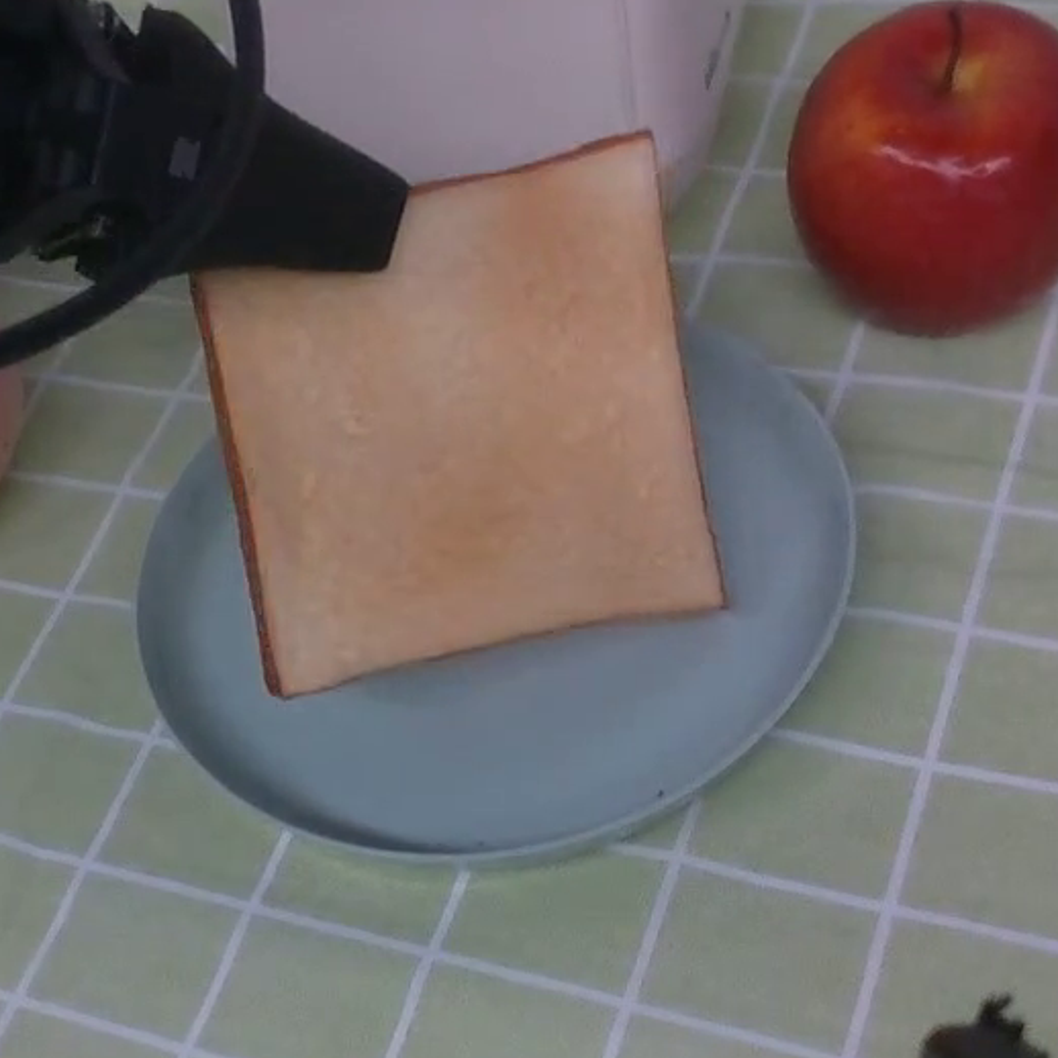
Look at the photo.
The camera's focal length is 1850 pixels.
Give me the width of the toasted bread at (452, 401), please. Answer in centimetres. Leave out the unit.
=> 11
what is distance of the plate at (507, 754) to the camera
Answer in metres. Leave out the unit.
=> 0.46
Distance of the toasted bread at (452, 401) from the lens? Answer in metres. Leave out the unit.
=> 0.43
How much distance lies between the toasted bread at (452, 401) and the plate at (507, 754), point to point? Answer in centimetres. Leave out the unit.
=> 9
